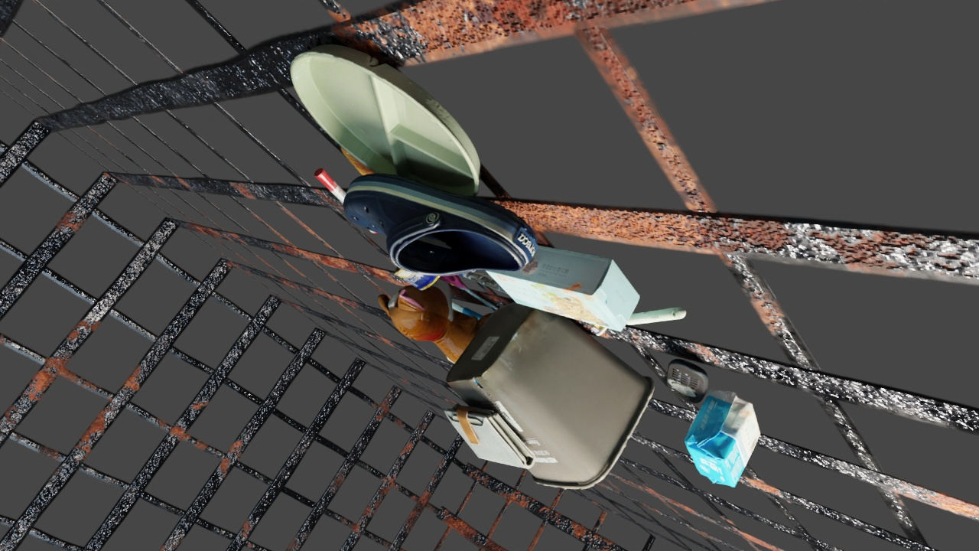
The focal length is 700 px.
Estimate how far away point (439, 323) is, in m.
1.099
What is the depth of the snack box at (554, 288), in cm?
81.2
